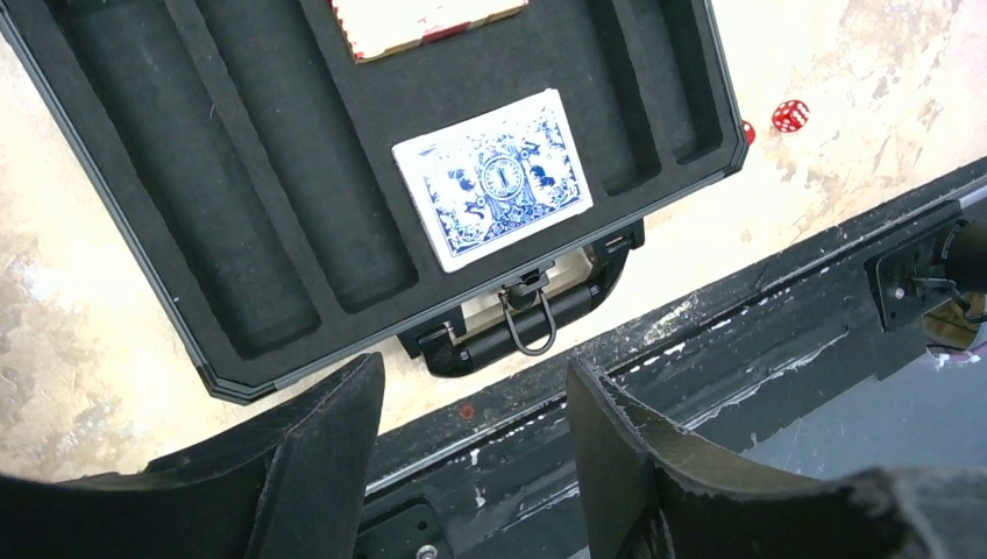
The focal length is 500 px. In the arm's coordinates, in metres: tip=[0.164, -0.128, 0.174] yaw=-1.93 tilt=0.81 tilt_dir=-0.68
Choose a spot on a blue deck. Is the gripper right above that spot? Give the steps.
Blue deck: pixel (498, 178)
Spot straight below the gripper: (413, 312)
Error right in the picture ≈ 0.043 m
Error up in the picture ≈ 0.068 m
Picture right, in the arm's axes = (cos(yaw), sin(yaw)) = (cos(-1.93), sin(-1.93)) = (-0.352, -0.936)
Picture up, in the arm's axes = (-sin(yaw), cos(yaw)) = (0.936, -0.352)
Move = error right × picture right + error up × picture up = 0.043 × (-0.352, -0.936) + 0.068 × (0.936, -0.352) = (0.049, -0.064) m
New position = tip + move = (0.164, -0.128) + (0.049, -0.064) = (0.213, -0.192) m
Distance to move = √(0.049² + (-0.064)²) = 0.081 m
Lined up (within 0.02 m)? 0.081 ≥ 0.02, so no
